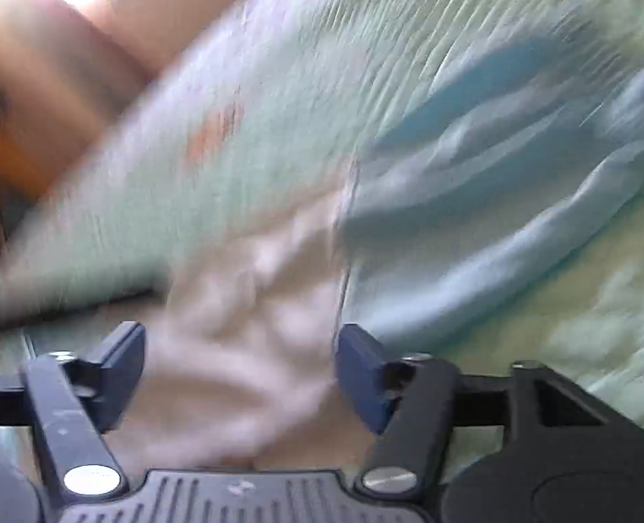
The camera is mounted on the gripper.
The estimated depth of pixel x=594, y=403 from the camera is 7.8 centimeters.
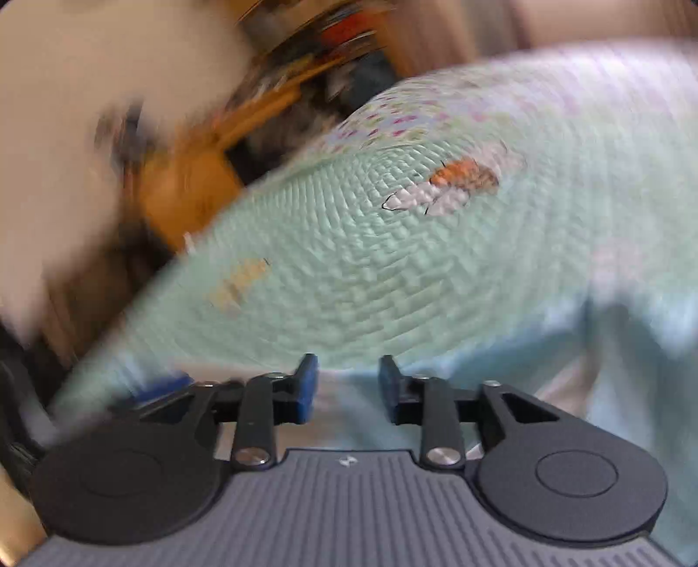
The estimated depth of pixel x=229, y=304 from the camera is 38.6 centimeters.
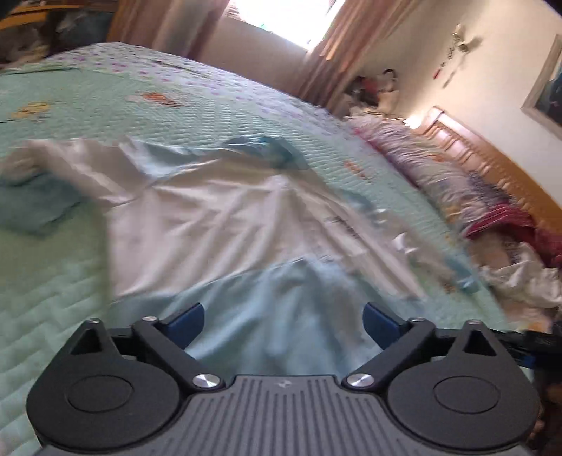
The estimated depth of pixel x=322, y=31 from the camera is 176.9 centimeters.
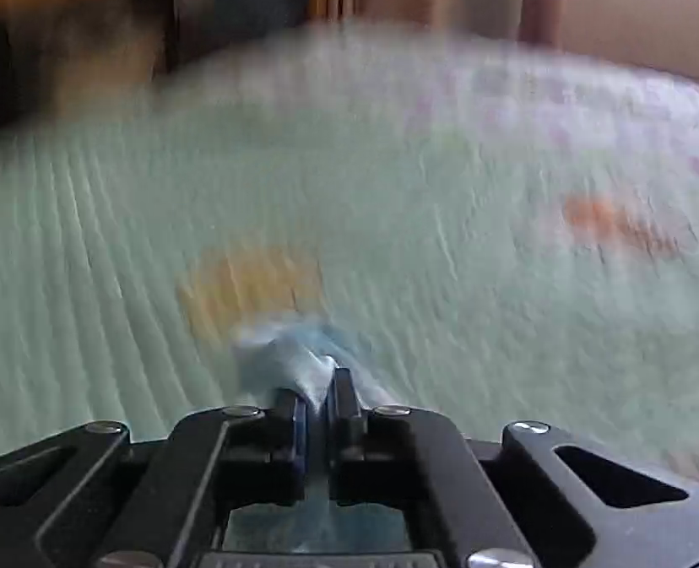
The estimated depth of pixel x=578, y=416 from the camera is 29.5 centimeters.
